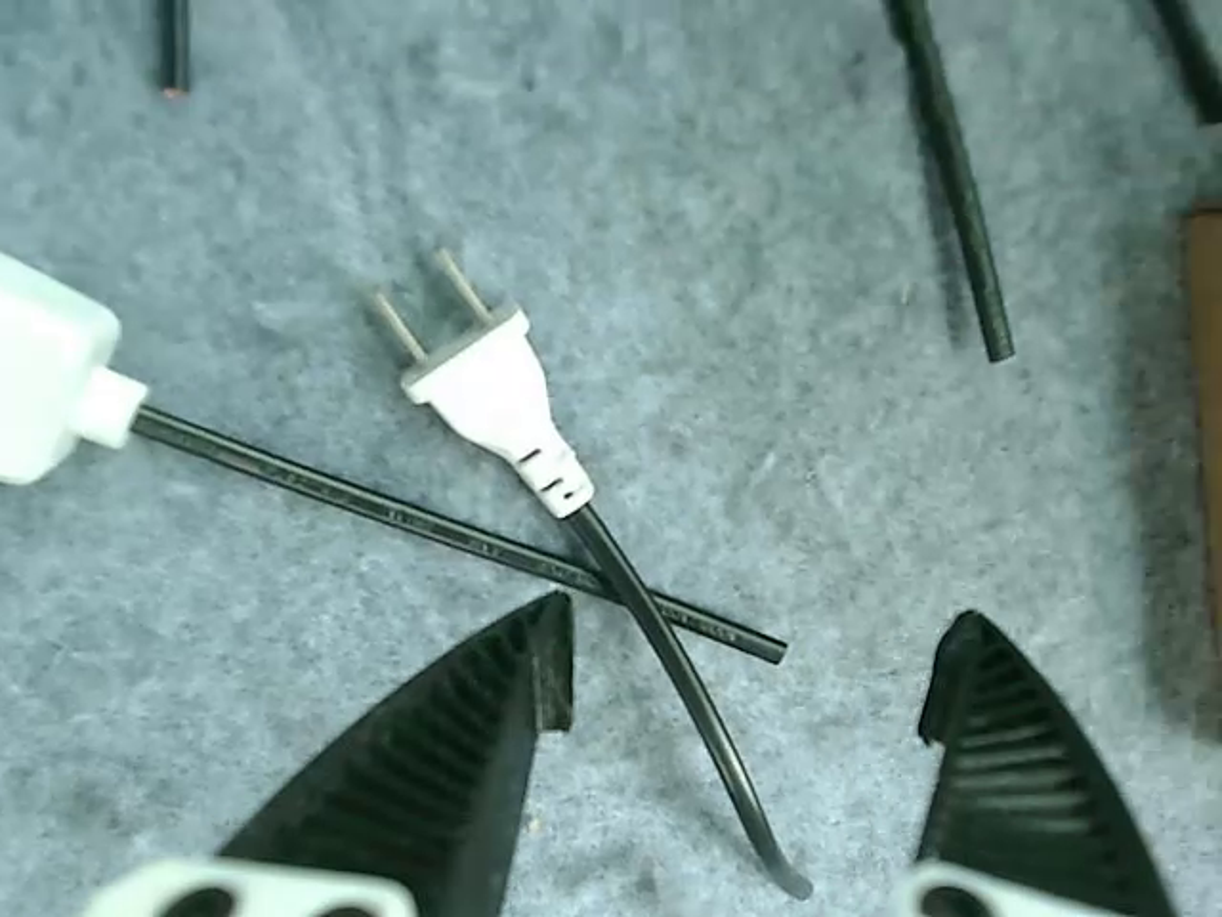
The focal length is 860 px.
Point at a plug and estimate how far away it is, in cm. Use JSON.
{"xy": [485, 383], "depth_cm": 14.6}
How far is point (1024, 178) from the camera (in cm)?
17.1
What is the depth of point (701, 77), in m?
0.151
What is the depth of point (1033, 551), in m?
0.199
